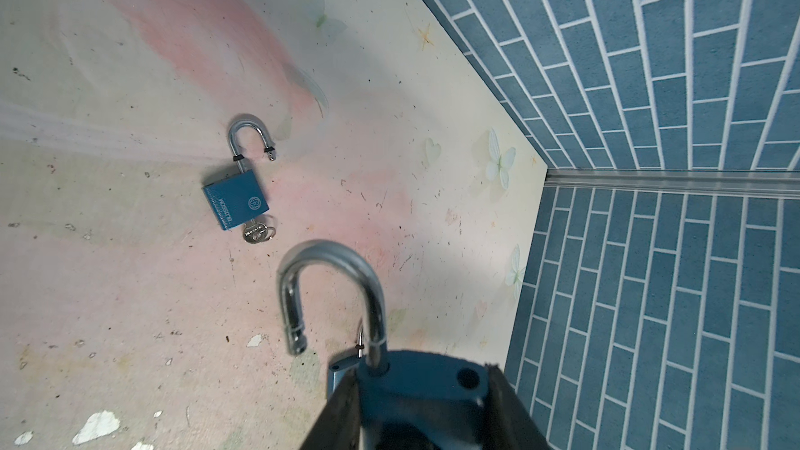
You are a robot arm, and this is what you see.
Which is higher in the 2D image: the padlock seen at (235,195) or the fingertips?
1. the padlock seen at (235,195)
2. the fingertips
1
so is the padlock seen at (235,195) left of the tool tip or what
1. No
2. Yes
2
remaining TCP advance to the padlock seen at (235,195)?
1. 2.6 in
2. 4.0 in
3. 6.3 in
3
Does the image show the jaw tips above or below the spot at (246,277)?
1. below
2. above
1
